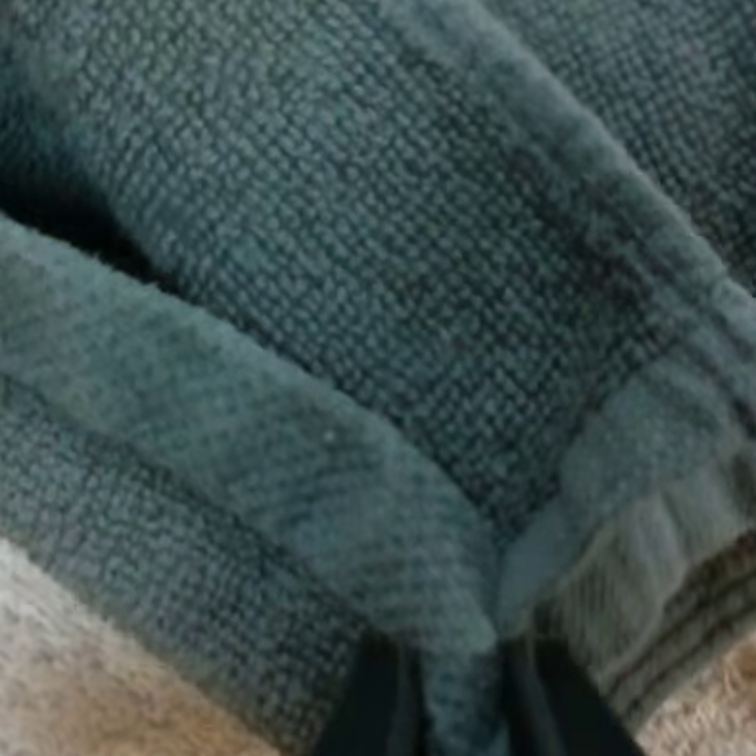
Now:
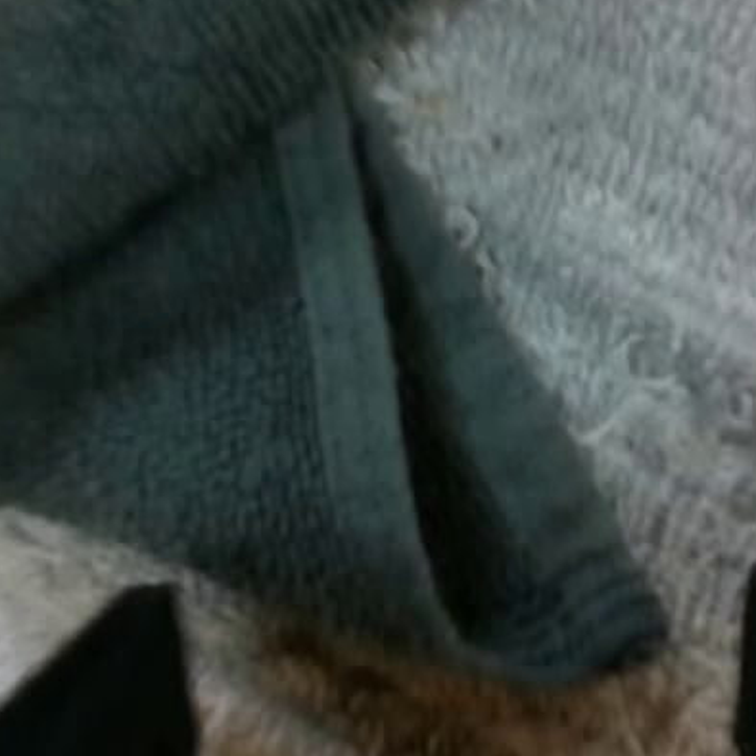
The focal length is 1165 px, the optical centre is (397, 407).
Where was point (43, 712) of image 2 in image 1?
on the gripper
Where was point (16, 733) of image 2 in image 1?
on the gripper
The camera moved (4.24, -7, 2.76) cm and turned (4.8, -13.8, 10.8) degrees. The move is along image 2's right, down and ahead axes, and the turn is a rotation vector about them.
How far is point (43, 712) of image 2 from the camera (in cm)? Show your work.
Match in image 1: it moves with the camera, so can't triangulate
Depth ≈ 9.1 cm
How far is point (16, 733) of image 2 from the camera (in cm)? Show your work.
Match in image 1: it moves with the camera, so can't triangulate
Depth ≈ 8.8 cm
